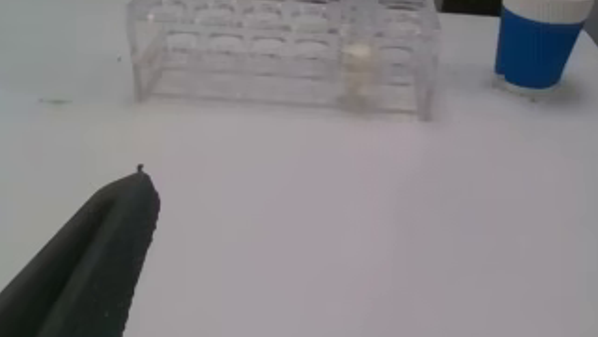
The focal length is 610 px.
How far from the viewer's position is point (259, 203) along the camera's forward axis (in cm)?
39.5

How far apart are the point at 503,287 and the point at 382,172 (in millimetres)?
126

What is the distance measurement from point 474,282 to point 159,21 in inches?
12.51

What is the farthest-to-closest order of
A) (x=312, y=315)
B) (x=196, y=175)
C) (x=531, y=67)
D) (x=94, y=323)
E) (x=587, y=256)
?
(x=531, y=67) → (x=196, y=175) → (x=587, y=256) → (x=312, y=315) → (x=94, y=323)

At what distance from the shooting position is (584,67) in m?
0.583

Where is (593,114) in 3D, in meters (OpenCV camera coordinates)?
(0.251, -0.046, 0.505)

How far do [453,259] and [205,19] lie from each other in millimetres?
290

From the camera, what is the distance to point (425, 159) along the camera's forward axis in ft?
1.456

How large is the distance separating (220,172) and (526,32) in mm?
281

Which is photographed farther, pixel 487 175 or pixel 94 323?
pixel 487 175

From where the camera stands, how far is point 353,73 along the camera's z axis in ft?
1.591

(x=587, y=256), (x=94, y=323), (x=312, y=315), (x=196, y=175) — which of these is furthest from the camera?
(x=196, y=175)

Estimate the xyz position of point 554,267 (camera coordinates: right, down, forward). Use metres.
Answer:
(0.154, 0.059, 0.352)

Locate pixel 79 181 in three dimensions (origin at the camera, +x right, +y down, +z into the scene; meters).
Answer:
(-0.145, 0.010, 0.410)

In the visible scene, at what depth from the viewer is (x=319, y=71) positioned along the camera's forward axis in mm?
500

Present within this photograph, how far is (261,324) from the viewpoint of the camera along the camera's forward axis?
0.313 metres

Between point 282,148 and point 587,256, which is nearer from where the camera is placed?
point 587,256

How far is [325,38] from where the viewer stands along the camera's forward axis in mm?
509

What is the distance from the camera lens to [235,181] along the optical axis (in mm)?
414

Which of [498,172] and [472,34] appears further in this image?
[472,34]

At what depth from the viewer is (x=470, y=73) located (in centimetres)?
56.3

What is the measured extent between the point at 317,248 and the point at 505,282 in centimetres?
11.2

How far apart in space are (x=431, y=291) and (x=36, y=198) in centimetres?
25.5
